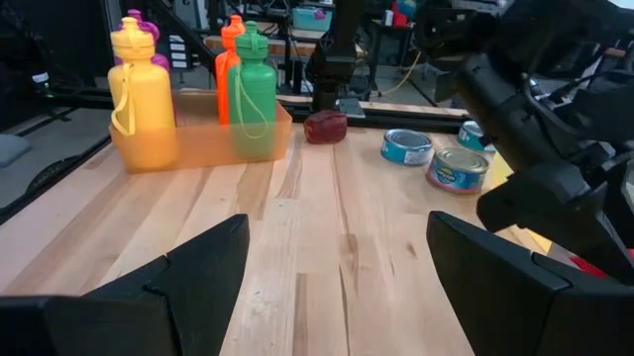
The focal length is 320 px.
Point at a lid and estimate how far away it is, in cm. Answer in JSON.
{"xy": [252, 43], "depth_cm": 45.2}
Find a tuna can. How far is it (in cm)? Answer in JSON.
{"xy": [470, 133], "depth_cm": 62.4}
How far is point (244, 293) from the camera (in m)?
0.295
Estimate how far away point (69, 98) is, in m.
0.670
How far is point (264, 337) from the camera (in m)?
0.258
